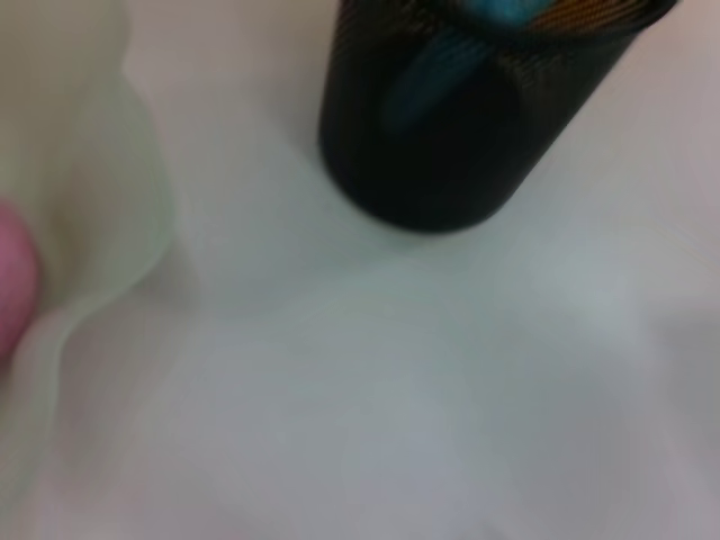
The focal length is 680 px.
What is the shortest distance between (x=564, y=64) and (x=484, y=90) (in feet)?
0.07

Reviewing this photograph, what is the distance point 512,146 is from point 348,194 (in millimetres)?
65

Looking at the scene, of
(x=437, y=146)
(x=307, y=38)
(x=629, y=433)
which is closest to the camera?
(x=437, y=146)

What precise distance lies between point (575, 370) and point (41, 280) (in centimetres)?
17.8

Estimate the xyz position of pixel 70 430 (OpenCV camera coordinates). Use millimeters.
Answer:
(-86, 48, 211)

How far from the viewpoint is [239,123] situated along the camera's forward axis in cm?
25.5

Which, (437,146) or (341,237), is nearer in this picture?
(437,146)

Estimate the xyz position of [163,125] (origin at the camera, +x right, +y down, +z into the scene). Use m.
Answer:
(-0.068, -0.054, 0.251)

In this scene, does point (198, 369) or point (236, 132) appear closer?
point (198, 369)

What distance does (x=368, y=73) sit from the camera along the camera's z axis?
0.20 m

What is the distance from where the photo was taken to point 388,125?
0.21 m

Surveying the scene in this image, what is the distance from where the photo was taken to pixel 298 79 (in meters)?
0.27

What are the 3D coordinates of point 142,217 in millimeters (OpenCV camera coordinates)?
(-59, -16, 194)

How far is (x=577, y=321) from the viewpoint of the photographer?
246 millimetres

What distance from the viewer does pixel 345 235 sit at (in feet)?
0.81

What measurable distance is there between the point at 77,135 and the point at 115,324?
0.199 ft

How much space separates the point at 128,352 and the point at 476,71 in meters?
0.14

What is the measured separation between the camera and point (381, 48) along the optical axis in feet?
0.60

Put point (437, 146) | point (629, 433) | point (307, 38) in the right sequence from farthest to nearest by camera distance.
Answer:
1. point (307, 38)
2. point (629, 433)
3. point (437, 146)

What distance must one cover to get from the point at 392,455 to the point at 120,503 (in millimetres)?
84

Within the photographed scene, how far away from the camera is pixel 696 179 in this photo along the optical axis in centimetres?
27.3

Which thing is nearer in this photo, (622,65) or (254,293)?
(254,293)

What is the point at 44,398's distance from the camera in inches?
6.66
